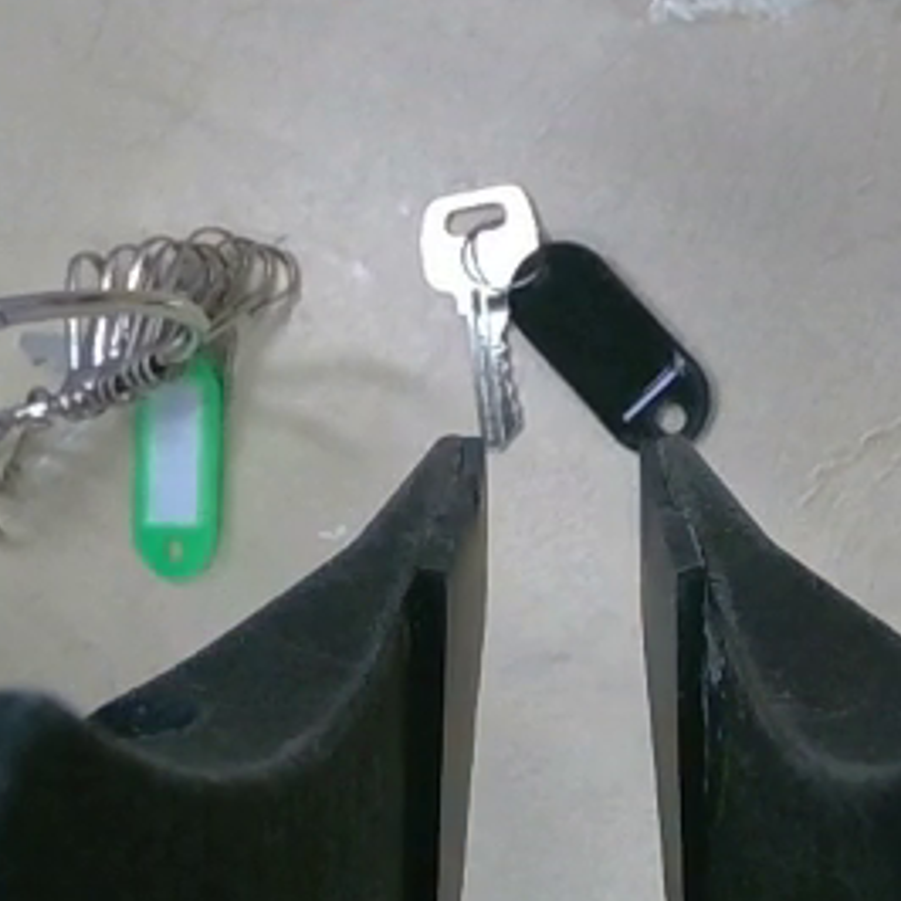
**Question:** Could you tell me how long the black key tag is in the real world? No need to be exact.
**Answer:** 5 centimetres.

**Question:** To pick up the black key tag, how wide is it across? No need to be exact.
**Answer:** 2 centimetres.

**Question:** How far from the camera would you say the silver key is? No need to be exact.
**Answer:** 27 centimetres.

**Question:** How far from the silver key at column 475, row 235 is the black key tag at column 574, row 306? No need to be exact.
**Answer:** 3 centimetres.

